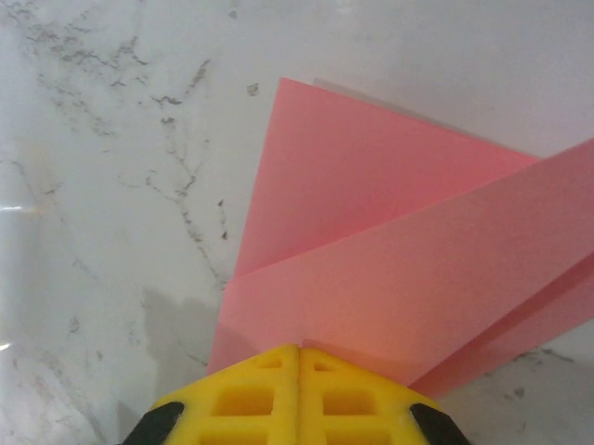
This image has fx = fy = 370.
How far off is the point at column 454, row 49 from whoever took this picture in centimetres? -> 7.1
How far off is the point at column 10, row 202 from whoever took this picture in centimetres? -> 22.1
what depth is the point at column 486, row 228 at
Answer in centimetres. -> 6.3
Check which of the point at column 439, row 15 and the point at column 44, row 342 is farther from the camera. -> point at column 44, row 342
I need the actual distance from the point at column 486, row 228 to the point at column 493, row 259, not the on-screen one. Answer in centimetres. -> 0.5
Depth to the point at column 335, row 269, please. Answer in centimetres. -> 8.2
